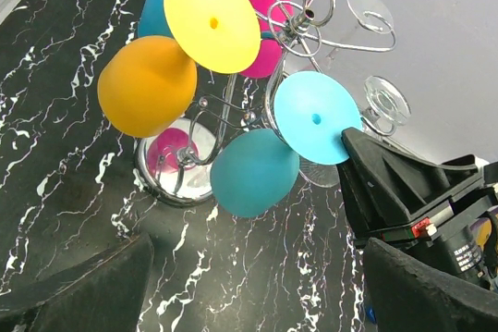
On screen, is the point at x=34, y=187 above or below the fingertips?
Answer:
above
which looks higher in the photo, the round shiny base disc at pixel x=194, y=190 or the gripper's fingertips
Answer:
the round shiny base disc at pixel x=194, y=190
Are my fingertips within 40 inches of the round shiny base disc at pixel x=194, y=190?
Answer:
yes
